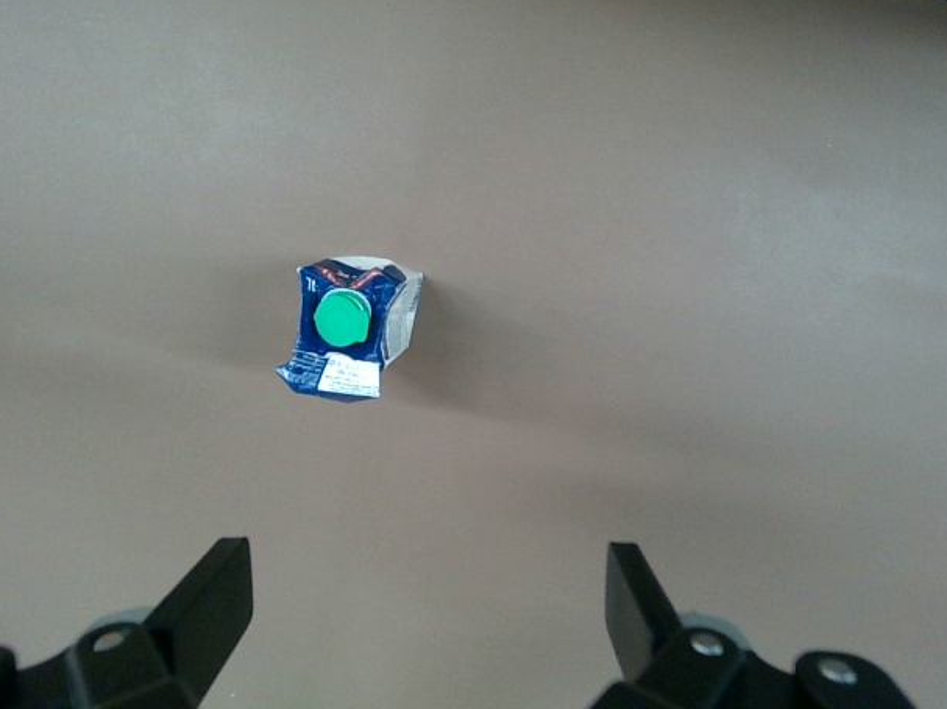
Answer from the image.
### Forward distance along the gripper's pointing direction, fingertips to the green cap in m?
around 0.207 metres

### Is the green cap on the left or right of the gripper as seen in the photo?
left

